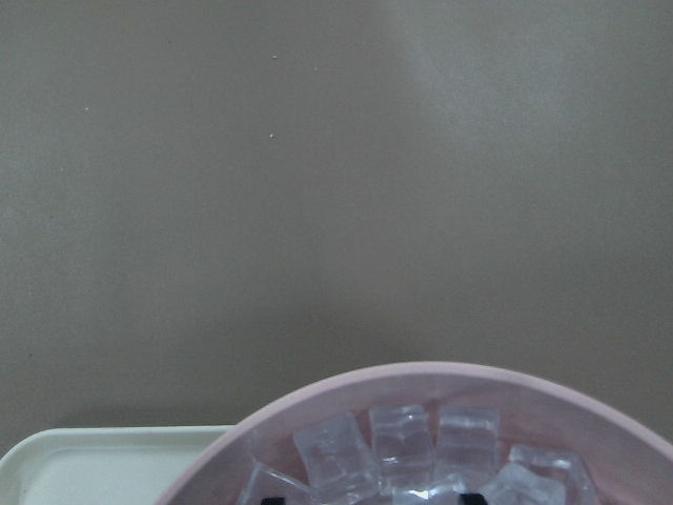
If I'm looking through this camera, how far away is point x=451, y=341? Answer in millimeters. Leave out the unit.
244
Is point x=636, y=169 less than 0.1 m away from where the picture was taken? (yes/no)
no
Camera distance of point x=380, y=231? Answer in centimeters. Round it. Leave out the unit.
27
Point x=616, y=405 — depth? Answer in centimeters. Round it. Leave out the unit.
23
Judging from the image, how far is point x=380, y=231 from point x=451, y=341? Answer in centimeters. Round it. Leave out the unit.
7
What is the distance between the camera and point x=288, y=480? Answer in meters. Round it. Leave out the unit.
0.16
